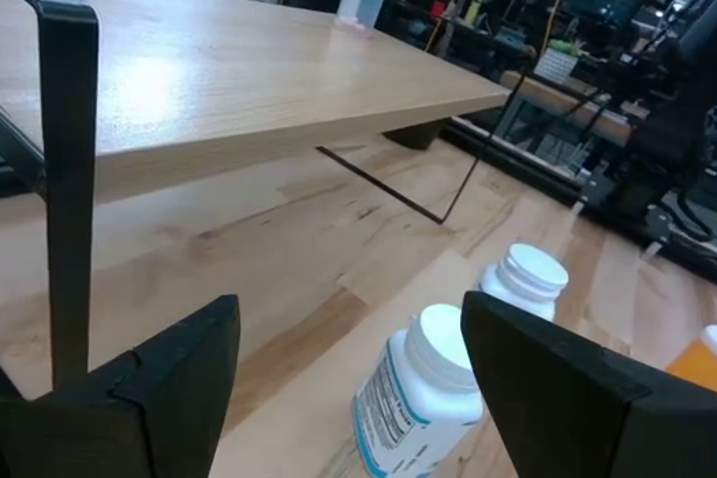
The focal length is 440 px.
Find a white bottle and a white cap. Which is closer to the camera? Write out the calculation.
White bottle: at (526, 279), depth ~ 26.9 cm
White cap: at (434, 336), depth ~ 19.0 cm
Compare the depths: 19.0 < 26.9
Closer: white cap
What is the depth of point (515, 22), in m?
2.76
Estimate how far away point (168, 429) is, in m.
0.07
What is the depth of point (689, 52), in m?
0.51
